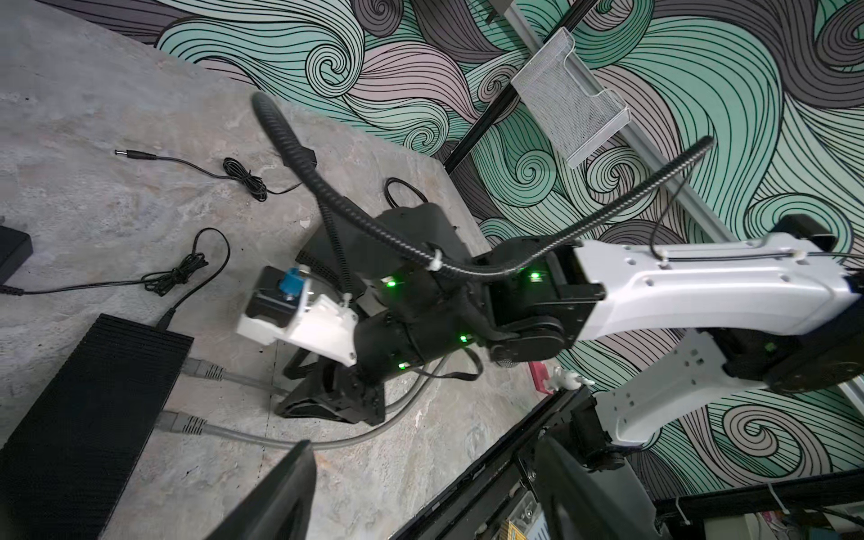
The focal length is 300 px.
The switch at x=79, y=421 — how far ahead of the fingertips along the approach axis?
Approx. 8.6 centimetres

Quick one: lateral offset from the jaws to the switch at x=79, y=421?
23.6 centimetres to the left

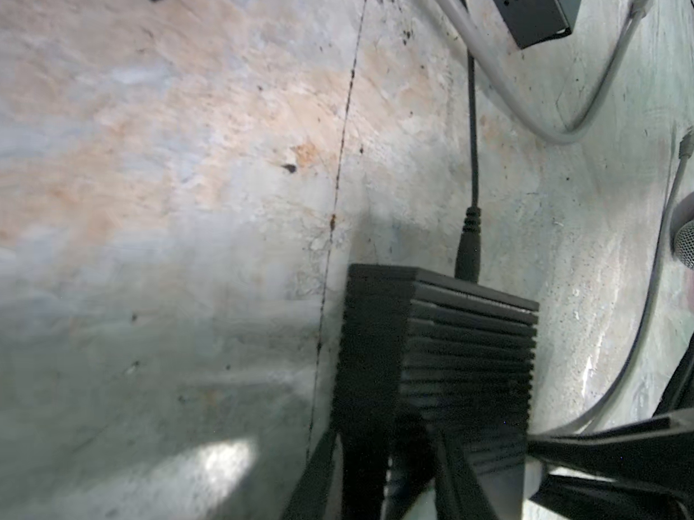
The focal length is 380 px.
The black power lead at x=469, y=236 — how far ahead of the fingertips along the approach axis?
Approx. 4.9 centimetres

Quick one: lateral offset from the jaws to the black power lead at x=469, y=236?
2.9 centimetres to the right

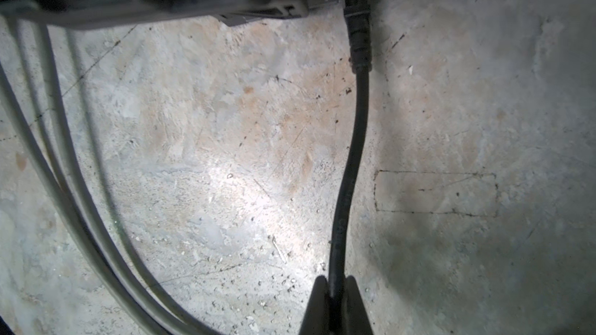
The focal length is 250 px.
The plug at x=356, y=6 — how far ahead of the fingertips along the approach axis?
Approx. 5.7 centimetres

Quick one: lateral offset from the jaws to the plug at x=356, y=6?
1.1 centimetres to the right

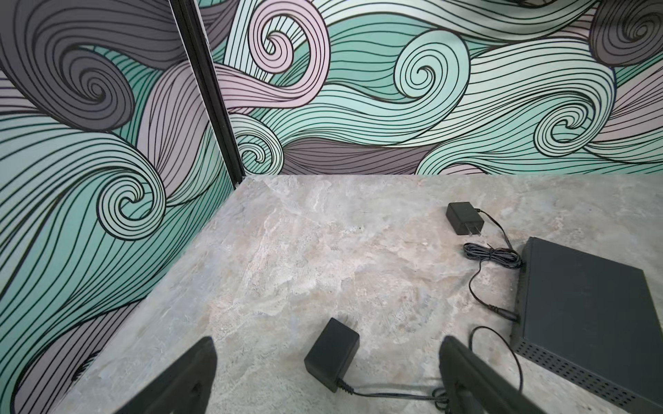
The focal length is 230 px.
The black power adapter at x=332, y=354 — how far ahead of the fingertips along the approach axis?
Approx. 8.0 centimetres

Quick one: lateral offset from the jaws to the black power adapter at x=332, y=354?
0.7 centimetres to the right

